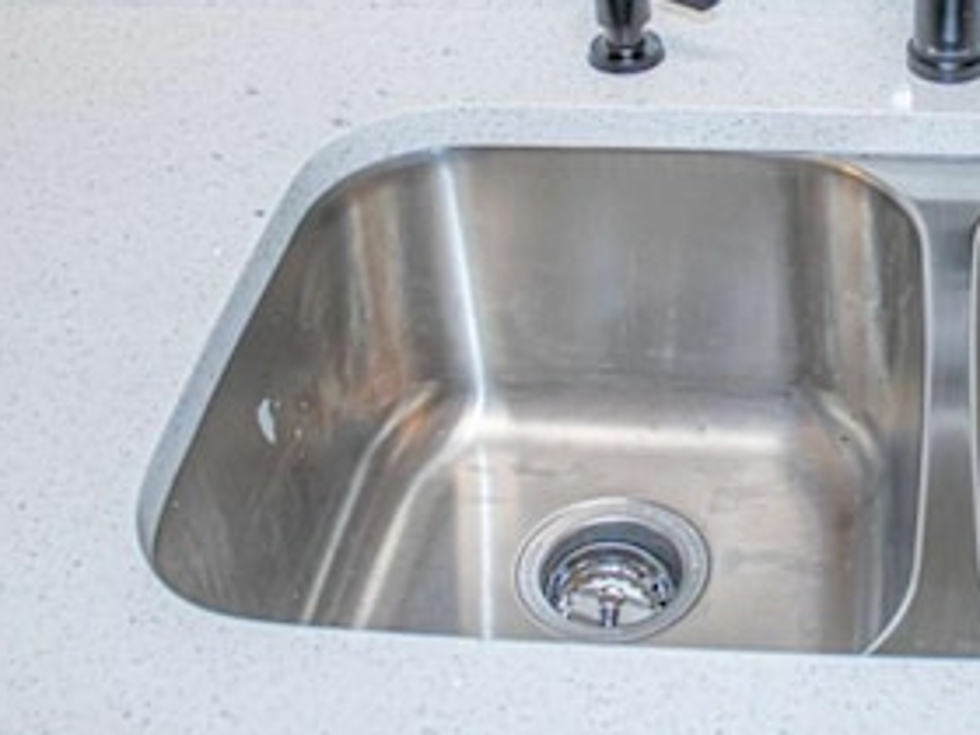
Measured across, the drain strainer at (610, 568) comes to 0.10 metres.
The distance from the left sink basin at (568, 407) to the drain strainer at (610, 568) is 0.11 metres.
